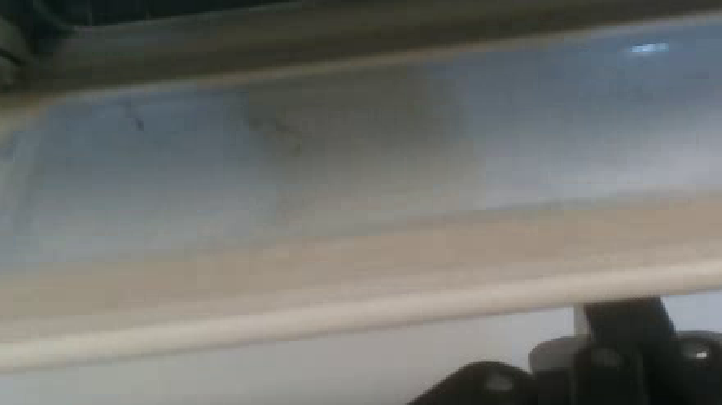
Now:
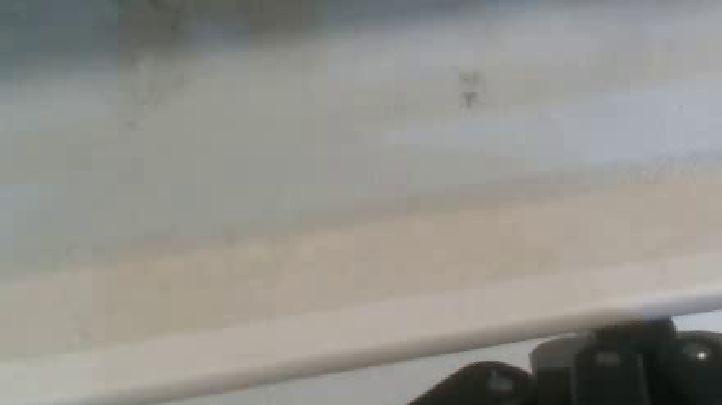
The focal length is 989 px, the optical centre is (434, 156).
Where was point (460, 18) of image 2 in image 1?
[542, 157]
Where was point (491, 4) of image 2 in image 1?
[571, 143]
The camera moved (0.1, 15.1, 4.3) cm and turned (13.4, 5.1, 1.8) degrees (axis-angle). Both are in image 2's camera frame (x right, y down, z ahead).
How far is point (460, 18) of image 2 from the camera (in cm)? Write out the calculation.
Match in image 1: (542, 157)
Lens distortion: small
Without the rotation = (542, 157) rotated by (-13.4, -5.1, -1.8) degrees = (459, 390)
Parallax in y = 390 - 18 = 372 px
Pixels from centre = 390 - 156 = 234 px
Depth = (focal length * move down - pixels from centre * move ahead) / parallax = (989 * 15.1 - 234 * 4.3) / 372 = (14933.9 - 1006.2) / 372 = 13927.7 / 372 = 37.4 cm
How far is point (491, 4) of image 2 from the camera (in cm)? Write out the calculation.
Match in image 1: (571, 143)
Lens distortion: small
Without the rotation = (571, 143) rotated by (-13.4, -5.1, -1.8) degrees = (487, 374)
Parallax in y = 374 - 4 = 370 px
Pixels from centre = 374 - 156 = 218 px
Depth = (focal length * move down - pixels from centre * move ahead) / parallax = (989 * 15.1 - 218 * 4.3) / 370 = (14933.9 - 937.4) / 370 = 13996.5 / 370 = 37.8 cm
